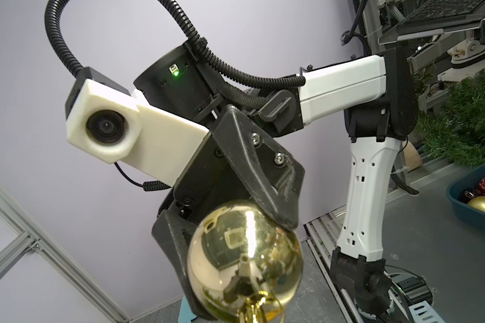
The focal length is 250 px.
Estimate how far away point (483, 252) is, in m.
0.484
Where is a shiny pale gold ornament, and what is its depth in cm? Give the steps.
Pixel: (243, 261)
Edge pixels: (189, 245), (286, 303)
Size in pixels = sqrt((286 - 189)^2 + (303 - 245)^2) = 113 px
True size: about 4.6 cm
Distance from the camera = focal length * true size / size in pixels = 250 * 4.6 / 113 = 10.2 cm
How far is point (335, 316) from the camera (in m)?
0.525
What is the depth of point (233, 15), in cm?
55.5
